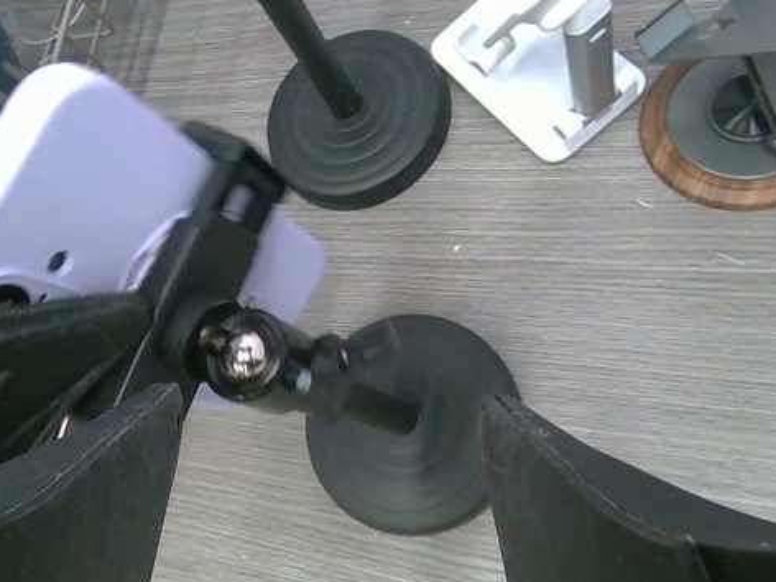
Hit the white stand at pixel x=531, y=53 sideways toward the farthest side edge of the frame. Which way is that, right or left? left
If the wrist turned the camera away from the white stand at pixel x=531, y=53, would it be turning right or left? left
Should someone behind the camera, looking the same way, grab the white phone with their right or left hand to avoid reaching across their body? left
